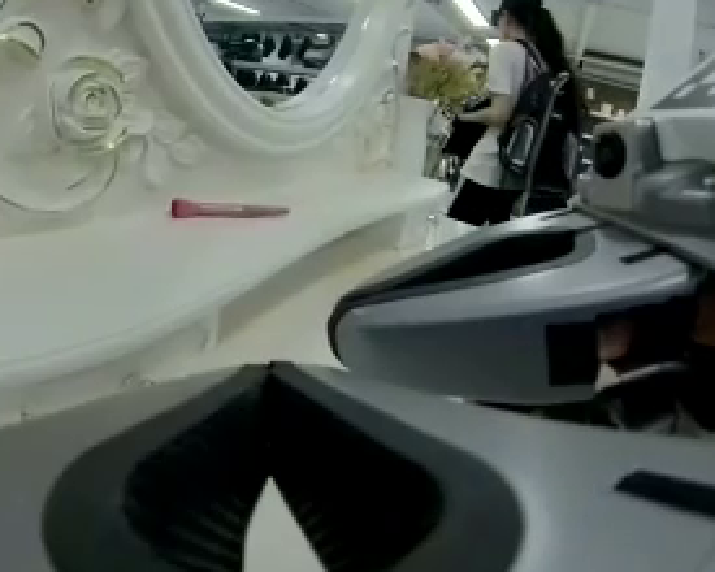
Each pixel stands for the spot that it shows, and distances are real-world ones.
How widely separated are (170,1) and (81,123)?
117mm

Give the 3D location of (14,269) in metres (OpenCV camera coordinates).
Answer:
(-0.200, 0.002, 0.180)

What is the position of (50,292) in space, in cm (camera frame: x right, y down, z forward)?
(-16.5, 1.3, 17.7)

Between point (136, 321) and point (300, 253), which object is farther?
point (300, 253)

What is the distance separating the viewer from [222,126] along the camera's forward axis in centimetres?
32.1

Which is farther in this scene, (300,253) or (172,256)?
(300,253)

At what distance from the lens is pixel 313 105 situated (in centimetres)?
46.4

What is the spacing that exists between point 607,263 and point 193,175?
327 mm

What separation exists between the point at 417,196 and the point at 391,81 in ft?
0.704

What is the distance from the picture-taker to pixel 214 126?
0.315 metres

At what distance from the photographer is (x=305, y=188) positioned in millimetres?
482

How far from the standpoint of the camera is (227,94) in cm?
30.7

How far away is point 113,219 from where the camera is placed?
0.272 m

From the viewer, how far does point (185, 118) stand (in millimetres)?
291

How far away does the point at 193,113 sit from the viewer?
0.292 m

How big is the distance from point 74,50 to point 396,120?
612 millimetres

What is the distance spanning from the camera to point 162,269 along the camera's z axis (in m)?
0.235

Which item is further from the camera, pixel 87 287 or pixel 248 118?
pixel 248 118

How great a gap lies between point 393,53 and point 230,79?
1.297ft

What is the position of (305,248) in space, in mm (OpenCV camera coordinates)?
(-44, -32, 339)

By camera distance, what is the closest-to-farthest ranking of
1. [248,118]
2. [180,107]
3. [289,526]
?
[289,526] → [180,107] → [248,118]

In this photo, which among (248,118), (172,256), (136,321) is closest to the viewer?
(136,321)

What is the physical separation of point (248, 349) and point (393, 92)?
536 millimetres
